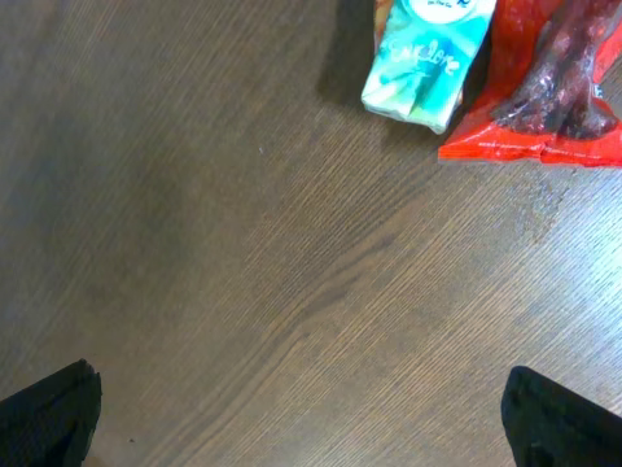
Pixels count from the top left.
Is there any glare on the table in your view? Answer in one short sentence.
Yes, there is a bright reflection on the right side of the table.

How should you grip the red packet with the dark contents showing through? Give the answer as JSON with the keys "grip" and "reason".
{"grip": "gentle pinch", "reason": "the thin wrapper could tear if squeezed hard"}

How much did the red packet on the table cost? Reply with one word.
Unknown

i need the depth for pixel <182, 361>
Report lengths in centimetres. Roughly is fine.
34 cm.

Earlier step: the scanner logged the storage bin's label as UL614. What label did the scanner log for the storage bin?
It logged UL614.

